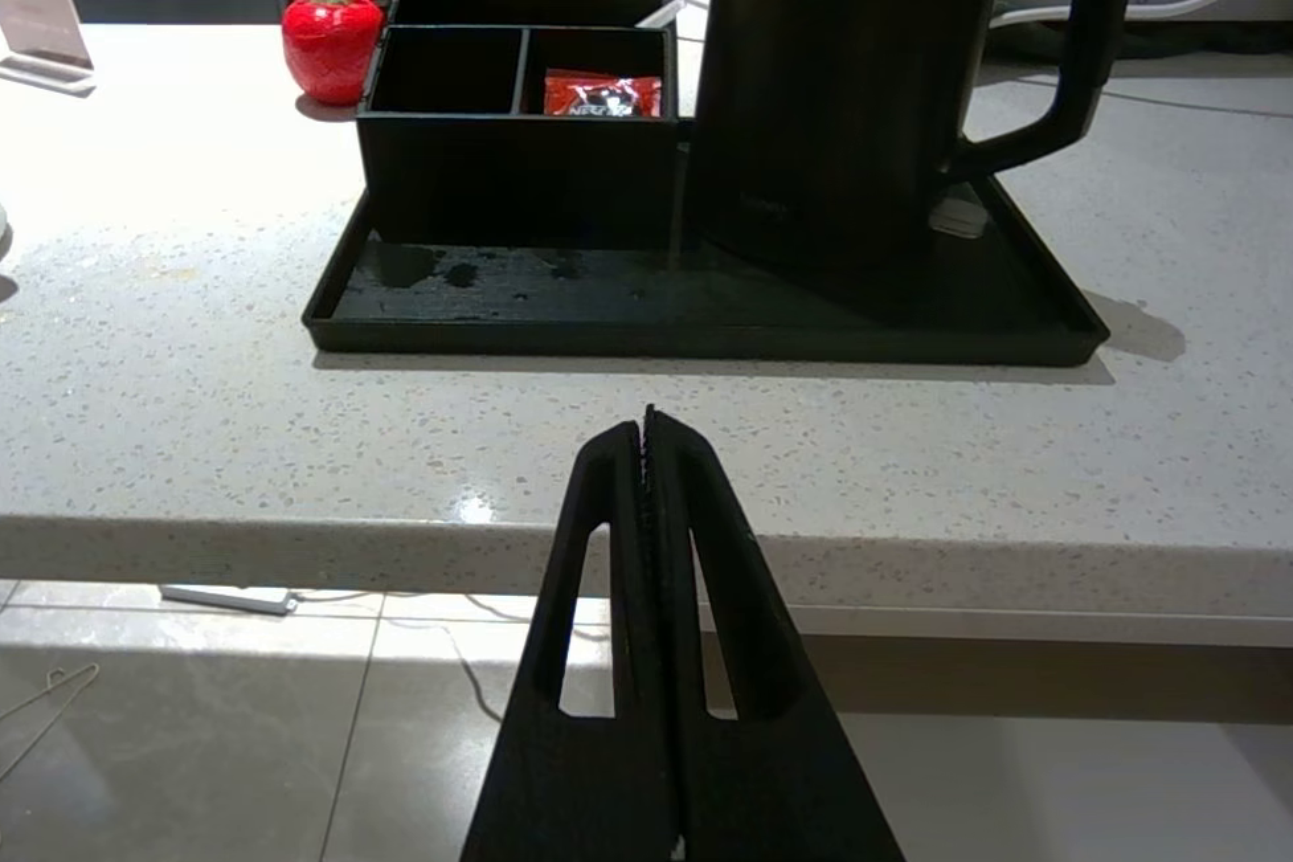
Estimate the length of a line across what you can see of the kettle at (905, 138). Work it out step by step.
Actual size: about 17.0 cm
Edge pixels: (691, 138), (1079, 138)
Apparent size = 1079 - 691 = 388 px
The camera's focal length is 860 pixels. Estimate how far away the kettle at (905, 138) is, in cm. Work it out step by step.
Distance = focal length * actual size / apparent size = 860 * 17.0 / 388 = 37.7 cm
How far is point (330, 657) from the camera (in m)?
1.162
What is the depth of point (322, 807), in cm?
102.5
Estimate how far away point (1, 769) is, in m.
1.060
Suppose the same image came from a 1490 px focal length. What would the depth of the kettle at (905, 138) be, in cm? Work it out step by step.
Distance = focal length * actual size / apparent size = 1490 * 17.0 / 388 = 65.3 cm
